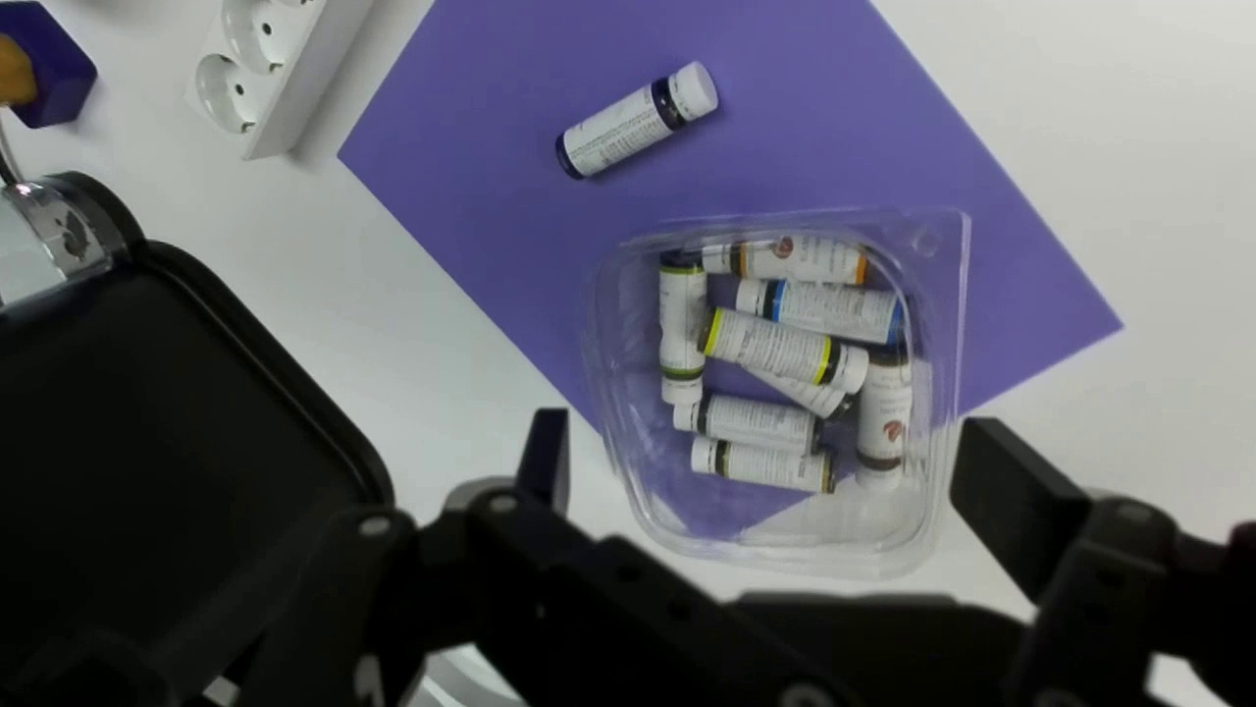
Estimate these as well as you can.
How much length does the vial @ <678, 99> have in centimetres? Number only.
8.0
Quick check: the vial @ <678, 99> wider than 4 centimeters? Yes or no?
No.
